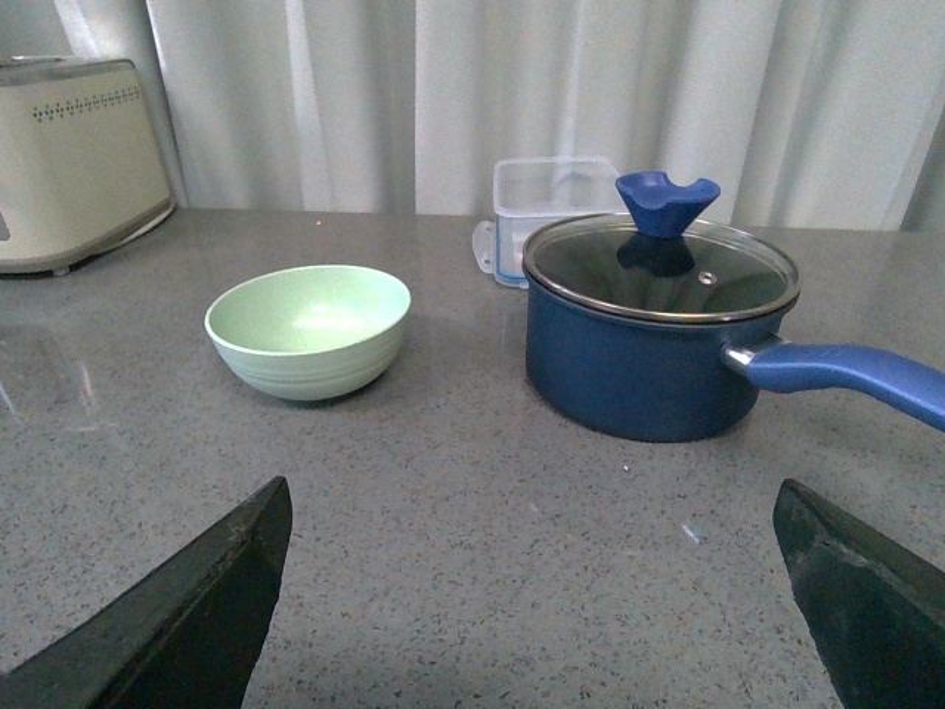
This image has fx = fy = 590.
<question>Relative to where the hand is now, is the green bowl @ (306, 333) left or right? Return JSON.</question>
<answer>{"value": "left"}</answer>
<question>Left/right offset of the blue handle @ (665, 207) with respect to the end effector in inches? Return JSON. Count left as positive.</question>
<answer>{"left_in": -4}</answer>
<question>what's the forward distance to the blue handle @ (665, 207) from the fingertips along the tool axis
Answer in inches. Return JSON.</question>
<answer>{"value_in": 10}</answer>
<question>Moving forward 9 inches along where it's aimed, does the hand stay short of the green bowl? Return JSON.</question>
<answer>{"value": true}</answer>
